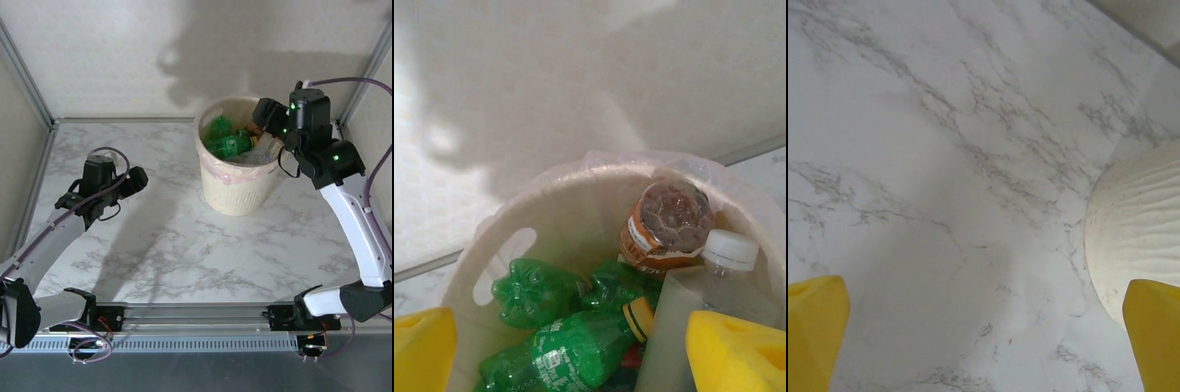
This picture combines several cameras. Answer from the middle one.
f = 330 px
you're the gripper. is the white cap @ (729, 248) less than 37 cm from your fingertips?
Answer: yes
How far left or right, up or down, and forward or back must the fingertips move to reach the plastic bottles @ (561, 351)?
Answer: left by 0.7 cm, down by 13.0 cm, forward by 10.2 cm
